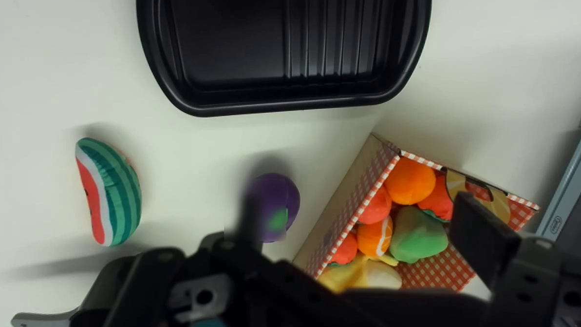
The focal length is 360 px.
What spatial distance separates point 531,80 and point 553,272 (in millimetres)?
390

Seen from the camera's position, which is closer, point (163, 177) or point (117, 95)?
point (117, 95)

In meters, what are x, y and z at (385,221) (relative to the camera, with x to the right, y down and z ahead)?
(0.113, 0.069, 0.428)

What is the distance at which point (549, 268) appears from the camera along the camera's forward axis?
0.329ft

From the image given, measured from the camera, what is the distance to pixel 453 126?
1.393 ft

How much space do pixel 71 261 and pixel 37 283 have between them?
63 millimetres

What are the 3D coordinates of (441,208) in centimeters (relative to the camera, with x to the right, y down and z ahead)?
(17.5, 5.2, 41.7)

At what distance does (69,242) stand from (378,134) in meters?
0.403

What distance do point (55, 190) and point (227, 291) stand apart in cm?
38.4

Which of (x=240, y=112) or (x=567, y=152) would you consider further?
(x=567, y=152)

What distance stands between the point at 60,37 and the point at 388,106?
13.11 inches

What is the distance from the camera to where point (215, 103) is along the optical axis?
35.7 cm

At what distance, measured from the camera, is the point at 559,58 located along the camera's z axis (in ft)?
1.297

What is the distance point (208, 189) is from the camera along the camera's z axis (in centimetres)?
42.8

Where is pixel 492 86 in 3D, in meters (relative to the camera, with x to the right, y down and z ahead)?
(0.227, -0.086, 0.404)

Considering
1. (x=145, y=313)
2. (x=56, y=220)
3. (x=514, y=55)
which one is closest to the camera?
(x=145, y=313)

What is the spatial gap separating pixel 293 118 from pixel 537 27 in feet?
0.891

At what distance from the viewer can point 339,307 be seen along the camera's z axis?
8.1cm

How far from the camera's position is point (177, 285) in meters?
0.100

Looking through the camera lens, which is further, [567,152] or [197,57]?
[567,152]

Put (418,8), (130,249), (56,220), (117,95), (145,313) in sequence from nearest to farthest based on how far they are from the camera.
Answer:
1. (145,313)
2. (418,8)
3. (117,95)
4. (56,220)
5. (130,249)

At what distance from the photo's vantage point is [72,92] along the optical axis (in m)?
0.352

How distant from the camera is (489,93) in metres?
0.408
